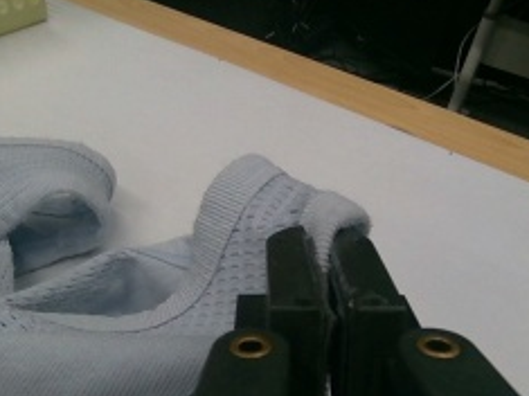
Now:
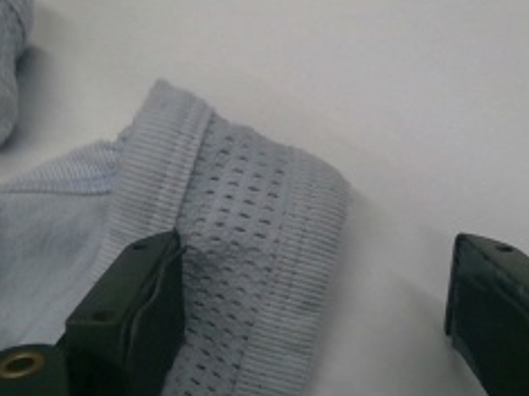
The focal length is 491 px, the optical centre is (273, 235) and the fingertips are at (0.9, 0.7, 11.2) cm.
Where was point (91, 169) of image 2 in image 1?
[172, 250]
